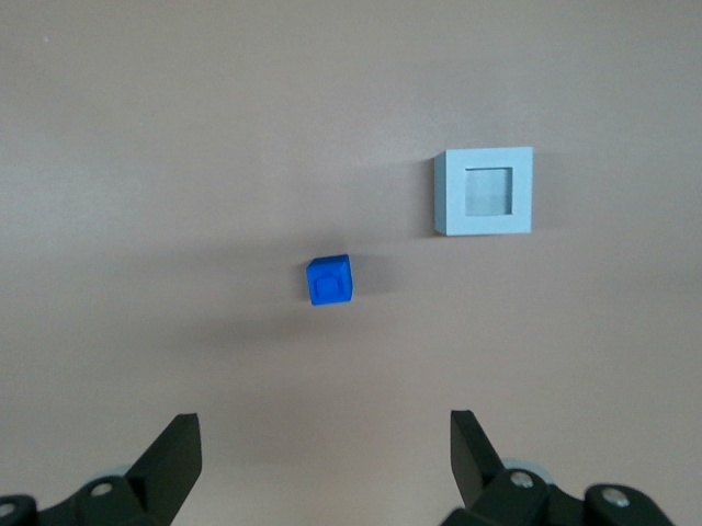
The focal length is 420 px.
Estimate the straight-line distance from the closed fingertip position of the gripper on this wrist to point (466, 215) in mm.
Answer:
341

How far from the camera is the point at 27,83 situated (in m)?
0.514

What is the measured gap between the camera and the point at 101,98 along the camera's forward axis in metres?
0.515

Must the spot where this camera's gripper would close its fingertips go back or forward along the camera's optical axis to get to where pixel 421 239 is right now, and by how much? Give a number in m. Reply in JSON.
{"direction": "forward", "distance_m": 0.378}

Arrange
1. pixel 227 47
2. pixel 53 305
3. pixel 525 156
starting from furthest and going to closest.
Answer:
pixel 53 305
pixel 227 47
pixel 525 156

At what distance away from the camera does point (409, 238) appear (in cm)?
53.4

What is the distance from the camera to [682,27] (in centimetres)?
48.9

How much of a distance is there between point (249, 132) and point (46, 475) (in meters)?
0.560

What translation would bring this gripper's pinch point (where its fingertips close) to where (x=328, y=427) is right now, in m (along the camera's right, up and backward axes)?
(-0.027, -0.170, -0.419)

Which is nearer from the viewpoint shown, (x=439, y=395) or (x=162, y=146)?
(x=162, y=146)

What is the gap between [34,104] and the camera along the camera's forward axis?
51.8cm

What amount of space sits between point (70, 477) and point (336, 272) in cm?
49.8

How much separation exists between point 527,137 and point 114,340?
1.942 feet

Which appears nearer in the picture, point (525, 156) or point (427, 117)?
point (525, 156)

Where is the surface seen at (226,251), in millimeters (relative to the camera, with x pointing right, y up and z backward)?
(-166, 16, -543)

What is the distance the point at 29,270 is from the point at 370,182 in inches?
18.13

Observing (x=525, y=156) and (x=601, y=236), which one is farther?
(x=601, y=236)

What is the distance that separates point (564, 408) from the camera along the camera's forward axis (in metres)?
0.561

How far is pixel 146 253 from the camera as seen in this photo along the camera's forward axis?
54.4 cm

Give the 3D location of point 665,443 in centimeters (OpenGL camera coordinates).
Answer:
(41.7, -24.2, -56.4)

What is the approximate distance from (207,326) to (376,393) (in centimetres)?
24.2

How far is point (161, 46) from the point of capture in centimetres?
50.5

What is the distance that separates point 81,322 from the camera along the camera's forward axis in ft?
1.834

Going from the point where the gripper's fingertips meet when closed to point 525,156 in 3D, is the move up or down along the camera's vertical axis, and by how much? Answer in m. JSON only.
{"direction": "up", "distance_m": 0.166}

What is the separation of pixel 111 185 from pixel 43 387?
29.7cm

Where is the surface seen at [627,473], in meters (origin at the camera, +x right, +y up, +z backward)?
(0.372, -0.288, -0.573)

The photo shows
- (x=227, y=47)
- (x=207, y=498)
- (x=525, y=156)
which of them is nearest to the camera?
(x=525, y=156)
